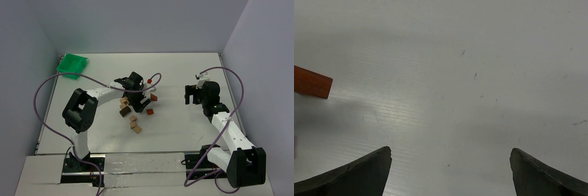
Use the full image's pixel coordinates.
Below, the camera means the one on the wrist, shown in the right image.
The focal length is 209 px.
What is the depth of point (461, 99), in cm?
27.5
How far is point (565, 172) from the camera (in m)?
0.263
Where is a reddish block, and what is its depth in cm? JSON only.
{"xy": [304, 79], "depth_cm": 25.9}
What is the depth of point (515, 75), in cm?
27.7
